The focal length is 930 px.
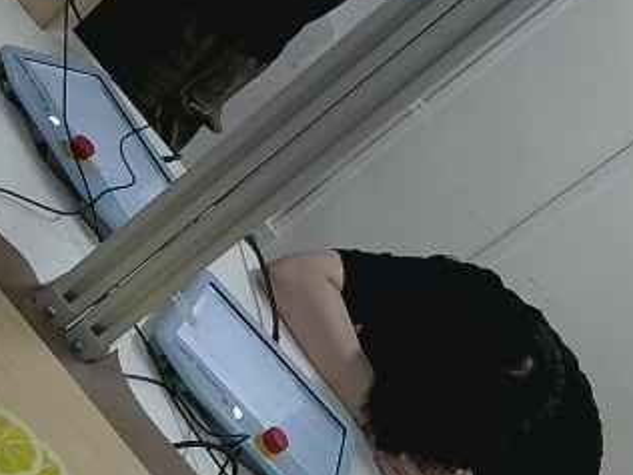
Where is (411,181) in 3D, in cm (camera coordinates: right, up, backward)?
(26.3, 15.5, -258.4)

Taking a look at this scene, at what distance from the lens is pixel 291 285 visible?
1.296 metres

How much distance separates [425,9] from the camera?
1.932 ft

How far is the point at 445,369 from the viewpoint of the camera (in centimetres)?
128.8

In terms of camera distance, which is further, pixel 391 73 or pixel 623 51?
pixel 623 51

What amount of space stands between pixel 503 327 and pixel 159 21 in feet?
2.575

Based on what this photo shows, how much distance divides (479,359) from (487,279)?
154 millimetres

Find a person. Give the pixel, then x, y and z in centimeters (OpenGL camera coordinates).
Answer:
[477, 379], at (22.1, -19.6, -127.9)

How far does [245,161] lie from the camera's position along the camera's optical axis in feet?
2.070

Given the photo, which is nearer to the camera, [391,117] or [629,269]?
[391,117]

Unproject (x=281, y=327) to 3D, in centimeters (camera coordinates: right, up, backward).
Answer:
(-4.9, -12.6, -128.4)

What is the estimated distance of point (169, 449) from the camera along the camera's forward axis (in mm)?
709

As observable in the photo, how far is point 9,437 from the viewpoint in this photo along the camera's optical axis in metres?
0.544

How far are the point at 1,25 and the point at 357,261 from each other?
59.3 cm

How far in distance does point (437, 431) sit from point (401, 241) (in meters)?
1.390

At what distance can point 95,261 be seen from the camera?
26.33 inches

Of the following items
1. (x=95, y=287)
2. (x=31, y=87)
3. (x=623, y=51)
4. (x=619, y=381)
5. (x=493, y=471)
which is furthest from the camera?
(x=619, y=381)

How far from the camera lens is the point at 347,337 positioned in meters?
1.290
